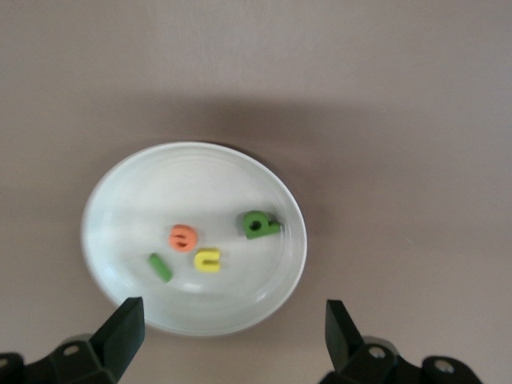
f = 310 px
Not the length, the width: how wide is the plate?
about 200 mm

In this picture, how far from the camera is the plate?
about 280 mm

